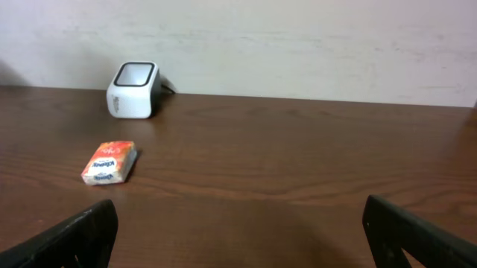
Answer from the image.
- How far do the fingertips need to slide left or right to match up with the scanner @ x=135, y=89?
A) right 201 millimeters B) left 201 millimeters
- B) left 201 millimeters
- What's the sideways correction so the jaws line up with the orange packet @ x=109, y=163?
A) right 173 millimeters B) left 173 millimeters
- B) left 173 millimeters
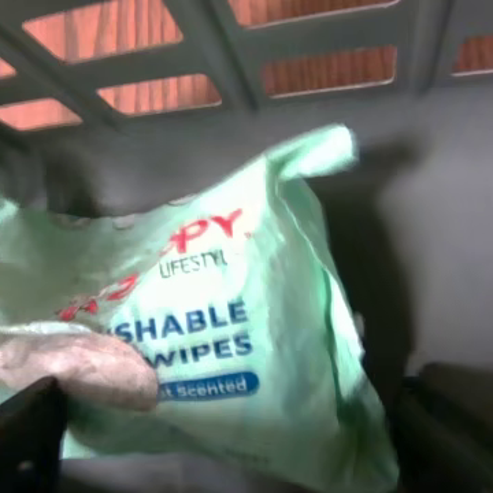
- How far do the fingertips need to slide left or right to match up with the wipes pack @ x=181, y=286?
- left 7 millimeters
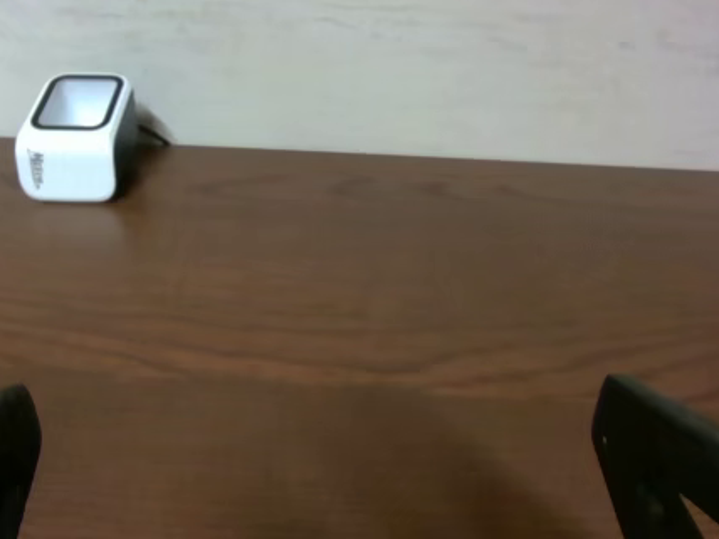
- How far do the fingertips need to slide left or right to match up with the scanner @ x=78, y=135?
A) left 203 millimeters B) right 203 millimeters
- A) left 203 millimeters
